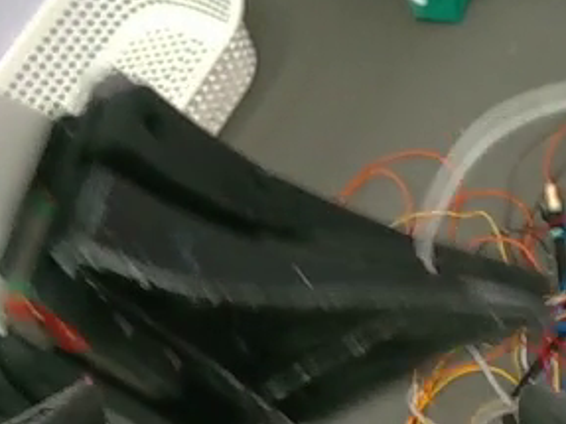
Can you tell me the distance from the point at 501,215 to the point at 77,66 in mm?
489

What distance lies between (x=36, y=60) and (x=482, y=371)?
550 mm

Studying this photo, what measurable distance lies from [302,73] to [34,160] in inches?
22.89

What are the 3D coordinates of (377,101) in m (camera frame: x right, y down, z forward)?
(0.085, -0.097, 0.702)

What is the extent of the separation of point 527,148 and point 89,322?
51.3 cm

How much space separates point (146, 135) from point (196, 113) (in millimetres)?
523

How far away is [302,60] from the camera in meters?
0.760

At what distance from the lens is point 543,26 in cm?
66.5

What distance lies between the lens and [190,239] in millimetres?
179

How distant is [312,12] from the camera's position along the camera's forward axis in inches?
30.79

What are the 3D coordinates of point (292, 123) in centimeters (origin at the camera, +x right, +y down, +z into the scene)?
(1.0, -8.0, 73.0)

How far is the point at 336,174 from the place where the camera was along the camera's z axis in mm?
686

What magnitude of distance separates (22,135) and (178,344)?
2.44 inches

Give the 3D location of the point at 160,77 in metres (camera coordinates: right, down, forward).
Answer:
(-0.125, -0.136, 0.827)

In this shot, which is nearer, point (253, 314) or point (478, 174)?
point (253, 314)

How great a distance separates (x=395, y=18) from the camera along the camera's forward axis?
736 millimetres

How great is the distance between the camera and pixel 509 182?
2.013 ft

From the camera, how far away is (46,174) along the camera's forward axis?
18.7 centimetres

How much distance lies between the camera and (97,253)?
0.166 metres
